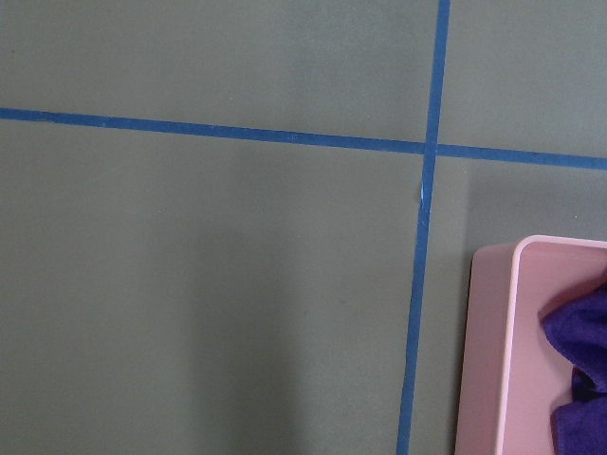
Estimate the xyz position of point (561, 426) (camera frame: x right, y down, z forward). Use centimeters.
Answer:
(20.7, 16.2, 35.3)

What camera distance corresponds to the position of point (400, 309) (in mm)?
378

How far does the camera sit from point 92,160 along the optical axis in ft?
1.285

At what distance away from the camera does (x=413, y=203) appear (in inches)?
14.96

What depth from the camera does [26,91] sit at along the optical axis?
39.6 cm

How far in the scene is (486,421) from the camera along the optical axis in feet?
0.987

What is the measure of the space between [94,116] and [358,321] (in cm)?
29.7

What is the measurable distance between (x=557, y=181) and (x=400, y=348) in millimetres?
196

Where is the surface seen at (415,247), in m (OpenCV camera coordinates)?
(0.096, 0.019, 0.379)

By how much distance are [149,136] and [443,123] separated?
259 mm

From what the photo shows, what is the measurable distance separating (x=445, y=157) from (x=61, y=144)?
341 mm

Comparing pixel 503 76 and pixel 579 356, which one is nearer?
pixel 579 356

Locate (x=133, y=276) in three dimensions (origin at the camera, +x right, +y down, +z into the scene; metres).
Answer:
(-0.151, 0.044, 0.388)

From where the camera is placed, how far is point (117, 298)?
1.272 ft

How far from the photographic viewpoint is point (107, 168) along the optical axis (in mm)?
391

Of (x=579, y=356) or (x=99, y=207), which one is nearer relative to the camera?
(x=579, y=356)

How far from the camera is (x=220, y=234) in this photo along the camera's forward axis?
38.6 cm

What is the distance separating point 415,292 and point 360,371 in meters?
0.083

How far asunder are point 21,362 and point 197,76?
30.0 cm

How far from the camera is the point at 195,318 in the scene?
38.5 cm
